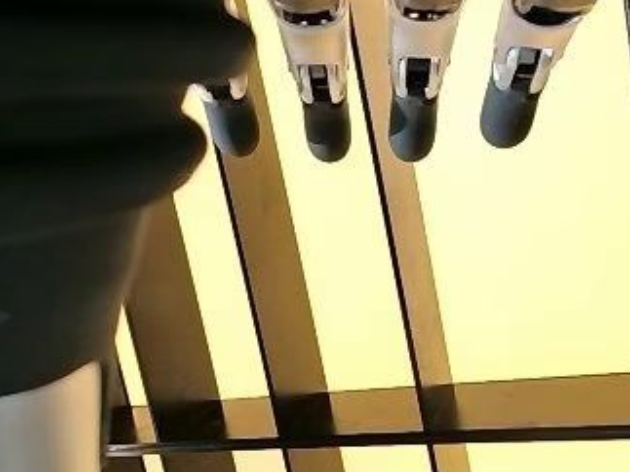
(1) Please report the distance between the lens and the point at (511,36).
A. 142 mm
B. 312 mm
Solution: A. 142 mm
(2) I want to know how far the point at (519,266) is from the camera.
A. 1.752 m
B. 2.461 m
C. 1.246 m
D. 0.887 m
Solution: D. 0.887 m
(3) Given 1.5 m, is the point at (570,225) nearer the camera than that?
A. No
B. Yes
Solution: B. Yes
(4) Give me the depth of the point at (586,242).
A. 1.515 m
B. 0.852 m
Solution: B. 0.852 m
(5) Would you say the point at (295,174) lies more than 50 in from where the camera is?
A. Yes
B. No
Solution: B. No
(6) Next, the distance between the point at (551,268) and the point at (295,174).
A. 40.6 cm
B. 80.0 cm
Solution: A. 40.6 cm
